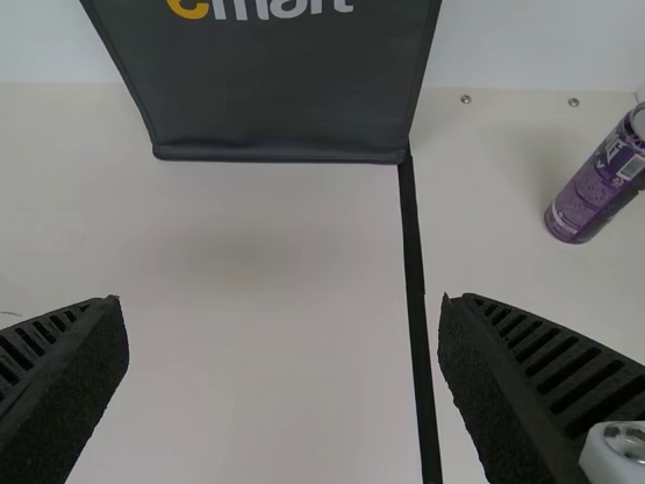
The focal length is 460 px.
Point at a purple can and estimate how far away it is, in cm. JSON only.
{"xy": [606, 186], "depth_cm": 41.5}
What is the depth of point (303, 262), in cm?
48.1
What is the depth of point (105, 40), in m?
0.389
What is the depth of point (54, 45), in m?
0.532
